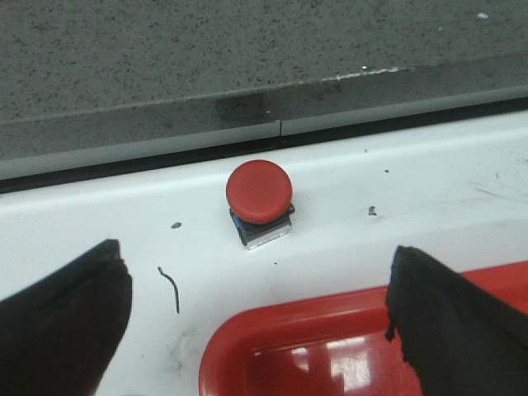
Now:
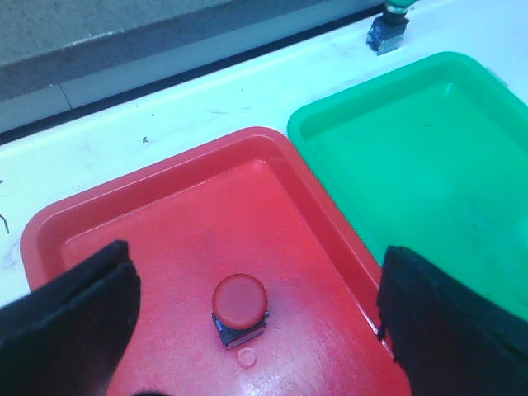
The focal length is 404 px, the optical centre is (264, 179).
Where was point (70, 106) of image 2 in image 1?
[280, 133]
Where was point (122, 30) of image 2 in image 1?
[413, 68]
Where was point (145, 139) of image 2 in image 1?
[373, 211]
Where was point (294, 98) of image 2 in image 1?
out of view
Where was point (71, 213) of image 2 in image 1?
[273, 328]
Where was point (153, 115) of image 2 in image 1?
[387, 171]
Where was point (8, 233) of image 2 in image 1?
[178, 312]
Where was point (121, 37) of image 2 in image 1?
[405, 76]
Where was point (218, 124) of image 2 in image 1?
[483, 213]
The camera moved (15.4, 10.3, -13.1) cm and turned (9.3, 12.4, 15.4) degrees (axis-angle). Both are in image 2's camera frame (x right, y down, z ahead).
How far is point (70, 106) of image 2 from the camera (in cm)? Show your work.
In image 1: (280, 133)
Lens distortion: small
Without the rotation = (280, 133) rotated by (-9.3, -12.4, -15.4) degrees = (189, 207)
Parallax in x = 189 - 70 = 119 px
Pixels from centre = 189 - 264 = -75 px
Depth = (focal length * move right - pixels from centre * move ahead) / parallax = (404 * 15.4 - (-75) * (-13.1)) / 119 = (6221.6 - 982.5) / 119 = 5239.1 / 119 = 44.0 cm
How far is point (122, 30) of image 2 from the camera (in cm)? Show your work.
In image 1: (413, 68)
Lens distortion: small
Without the rotation = (413, 68) rotated by (-9.3, -12.4, -15.4) degrees = (294, 118)
Parallax in x = 294 - 122 = 172 px
Pixels from centre = 294 - 264 = 30 px
Depth = (focal length * move right - pixels from centre * move ahead) / parallax = (404 * 15.4 - 30 * (-13.1)) / 172 = (6221.6 - (-393)) / 172 = 6614.6 / 172 = 38.5 cm
